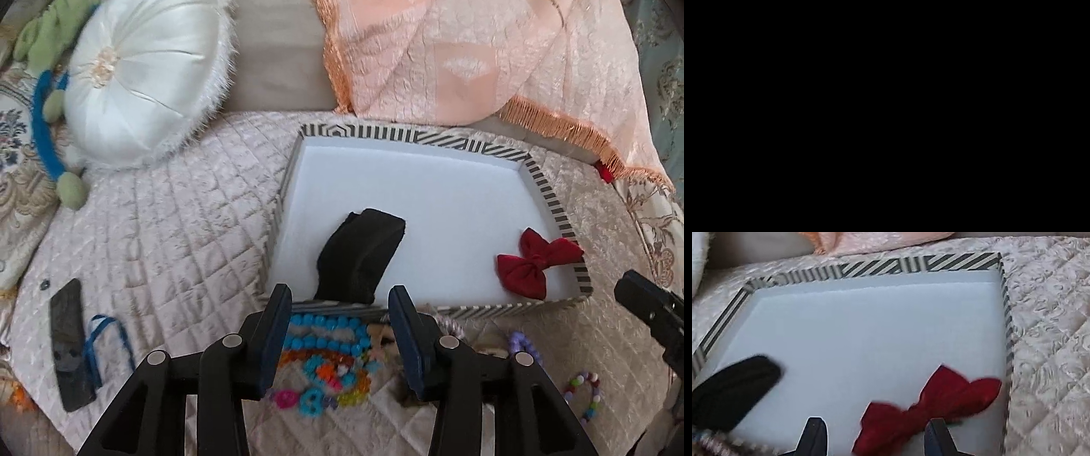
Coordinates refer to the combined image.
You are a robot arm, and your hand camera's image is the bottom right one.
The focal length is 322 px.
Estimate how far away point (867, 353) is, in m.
0.304
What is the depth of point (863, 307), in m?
0.352
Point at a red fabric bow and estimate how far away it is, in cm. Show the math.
Position in the image: (918, 411)
Endpoints: (854, 443), (984, 377)
Size in the image = √((984 - 854)² + (443 - 377)²) = 146 px
Actual size ≈ 10.3 cm
Distance from the camera = focal length × actual size / size in the image = 322 × 10.3 / 146 = 22.7 cm
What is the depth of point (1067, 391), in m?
0.215
